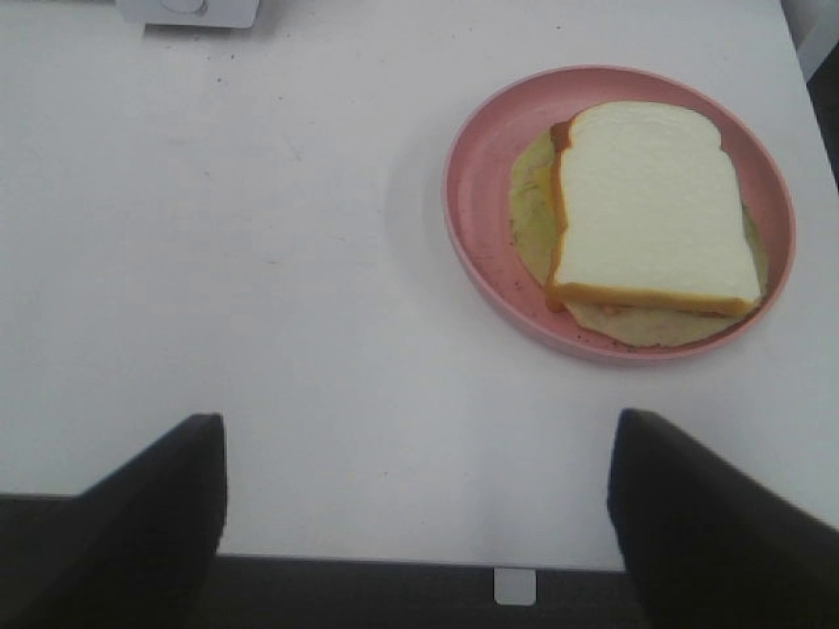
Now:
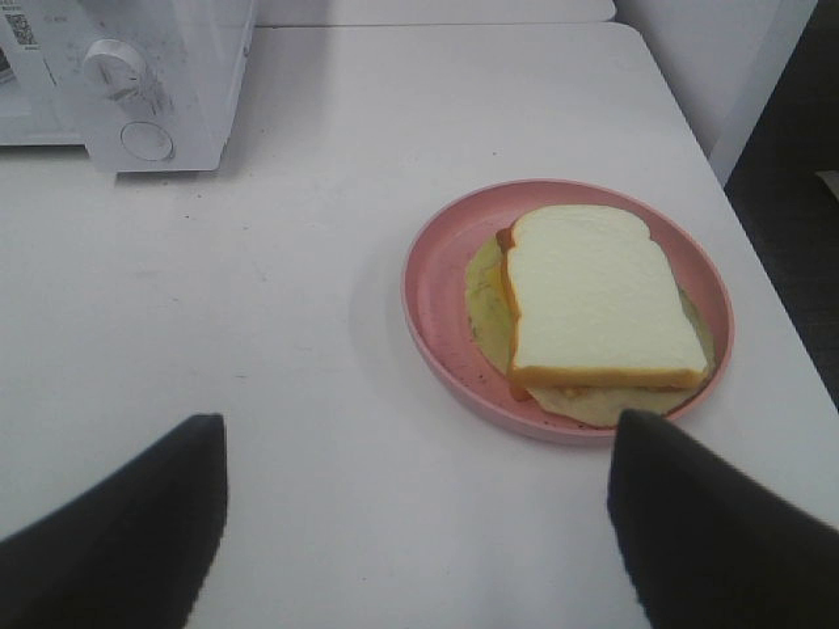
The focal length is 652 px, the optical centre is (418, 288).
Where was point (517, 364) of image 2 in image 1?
[557, 280]
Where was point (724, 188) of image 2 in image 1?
[808, 83]
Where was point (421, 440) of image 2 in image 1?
[450, 343]
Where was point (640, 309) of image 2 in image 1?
[697, 229]
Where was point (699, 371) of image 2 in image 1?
[750, 301]
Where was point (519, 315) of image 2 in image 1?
[566, 226]
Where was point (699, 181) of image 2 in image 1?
[783, 78]
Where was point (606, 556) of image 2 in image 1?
hidden
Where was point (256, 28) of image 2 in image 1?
out of view
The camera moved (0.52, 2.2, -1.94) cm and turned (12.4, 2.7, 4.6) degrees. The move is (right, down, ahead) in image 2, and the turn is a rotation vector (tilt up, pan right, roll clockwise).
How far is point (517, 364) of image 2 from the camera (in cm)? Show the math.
Same point in image 1: (557, 280)
Lens distortion: small
With the camera's turn undone = (557, 280) rotated by (-12.4, -2.7, -4.6) degrees = (532, 412)
Shift in y = 412 - 364 = 48 px
Pixels from centre = 412 - 288 = 124 px
Depth = (focal length · move down - pixels from centre · move ahead) / shift = (652 · 2.2 - 124 · (-1.94)) / 48 = (1434.4 - (-240.56)) / 48 = 1674.96 / 48 = 34.9 cm
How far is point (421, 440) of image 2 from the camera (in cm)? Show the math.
Same point in image 1: (450, 343)
Lens distortion: small
With the camera's turn undone = (450, 343) rotated by (-12.4, -2.7, -4.6) degrees = (430, 488)
Shift in y = 488 - 440 = 48 px
Pixels from centre = 488 - 288 = 200 px
Depth = (focal length · move down - pixels from centre · move ahead) / shift = (652 · 2.2 - 200 · (-1.94)) / 48 = (1434.4 - (-388)) / 48 = 1822.4 / 48 = 38.0 cm
